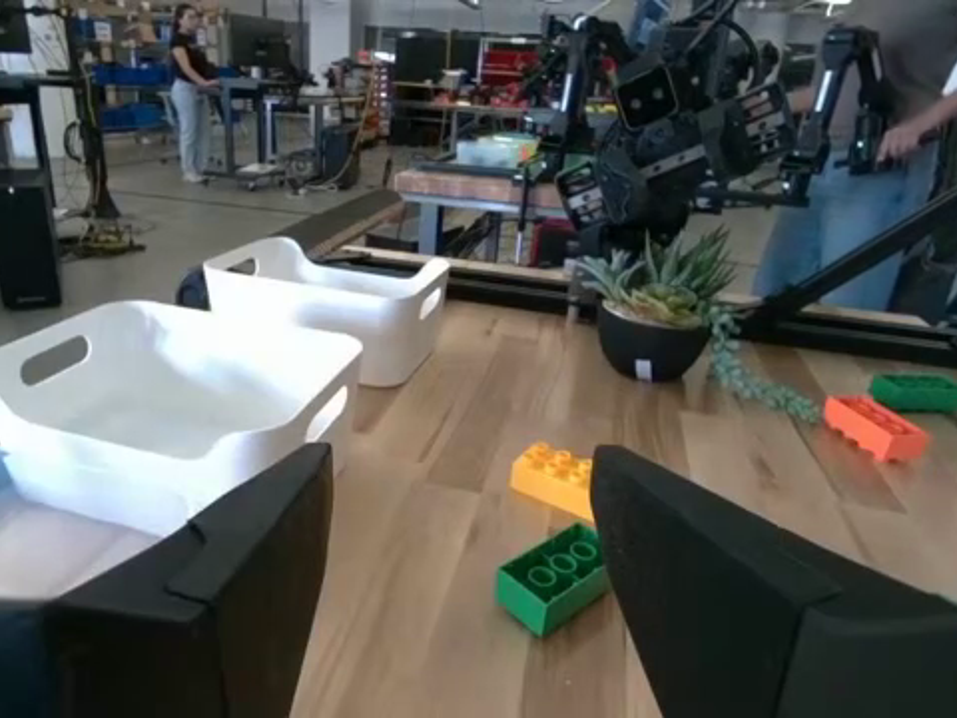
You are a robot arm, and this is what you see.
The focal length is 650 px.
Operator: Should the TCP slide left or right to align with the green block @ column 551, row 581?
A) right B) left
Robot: A)
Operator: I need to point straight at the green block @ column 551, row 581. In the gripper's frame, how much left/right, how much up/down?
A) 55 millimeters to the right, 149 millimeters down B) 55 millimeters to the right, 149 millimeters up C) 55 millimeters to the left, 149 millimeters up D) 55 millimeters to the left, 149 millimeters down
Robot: A)
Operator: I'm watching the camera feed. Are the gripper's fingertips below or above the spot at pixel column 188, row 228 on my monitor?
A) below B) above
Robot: A)
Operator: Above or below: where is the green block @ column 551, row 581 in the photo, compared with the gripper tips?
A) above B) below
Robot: B)
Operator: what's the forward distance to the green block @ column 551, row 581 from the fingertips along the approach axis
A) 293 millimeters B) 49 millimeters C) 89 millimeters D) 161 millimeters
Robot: D)
